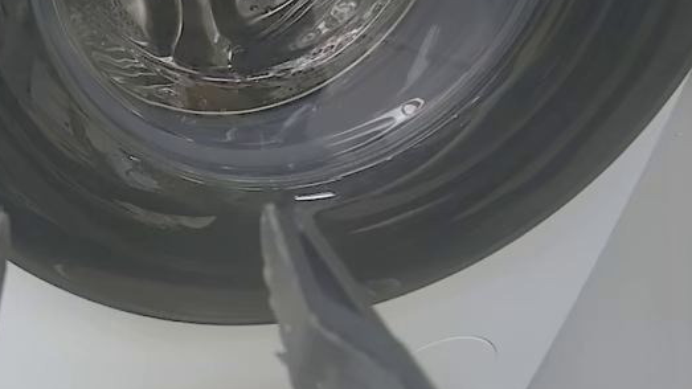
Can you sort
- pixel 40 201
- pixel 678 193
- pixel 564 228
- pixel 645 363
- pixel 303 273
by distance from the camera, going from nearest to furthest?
pixel 303 273 → pixel 40 201 → pixel 564 228 → pixel 645 363 → pixel 678 193

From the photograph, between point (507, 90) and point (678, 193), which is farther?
point (678, 193)

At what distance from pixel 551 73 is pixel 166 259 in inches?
10.72

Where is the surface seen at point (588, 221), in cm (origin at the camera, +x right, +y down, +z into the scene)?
(19.0, 2.2, 60.5)

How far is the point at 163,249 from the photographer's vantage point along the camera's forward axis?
16.56 inches

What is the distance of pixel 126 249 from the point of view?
40.8 cm

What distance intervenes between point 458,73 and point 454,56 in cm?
1.2

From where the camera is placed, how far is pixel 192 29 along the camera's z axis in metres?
0.421

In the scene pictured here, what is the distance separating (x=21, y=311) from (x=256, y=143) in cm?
21.4

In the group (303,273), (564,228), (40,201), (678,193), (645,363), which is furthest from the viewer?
(678,193)

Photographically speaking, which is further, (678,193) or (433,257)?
(678,193)

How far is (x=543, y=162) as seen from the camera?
0.485 m

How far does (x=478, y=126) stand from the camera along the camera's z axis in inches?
18.47

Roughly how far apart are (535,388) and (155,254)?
53.9cm

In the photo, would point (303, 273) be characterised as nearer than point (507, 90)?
Yes

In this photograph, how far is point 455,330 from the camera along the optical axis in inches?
24.96

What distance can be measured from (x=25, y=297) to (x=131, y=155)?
14.4 cm

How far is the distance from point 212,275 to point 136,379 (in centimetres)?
15.6

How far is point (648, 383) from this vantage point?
85.5 centimetres

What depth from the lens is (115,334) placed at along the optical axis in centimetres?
49.0

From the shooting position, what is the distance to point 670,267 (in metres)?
1.045

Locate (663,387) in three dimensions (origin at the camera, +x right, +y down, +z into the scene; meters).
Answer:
(0.347, 0.218, 0.856)

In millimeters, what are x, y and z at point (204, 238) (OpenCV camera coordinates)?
(-93, 30, 432)
